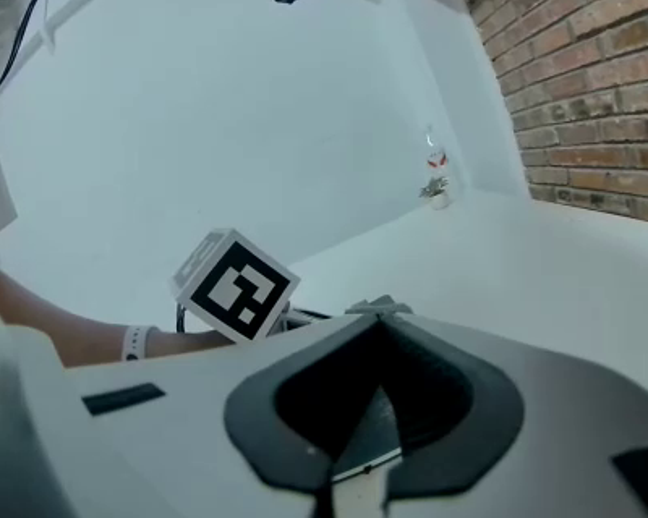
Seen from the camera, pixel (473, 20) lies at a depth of 411mm.
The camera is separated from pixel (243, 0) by 557mm.
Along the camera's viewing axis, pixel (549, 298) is 210mm out.
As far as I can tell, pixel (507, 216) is 396mm from the camera.
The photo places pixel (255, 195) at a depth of 781mm.
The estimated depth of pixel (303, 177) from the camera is 750mm.
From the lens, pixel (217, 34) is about 608mm away.
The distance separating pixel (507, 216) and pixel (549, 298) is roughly 254mm.
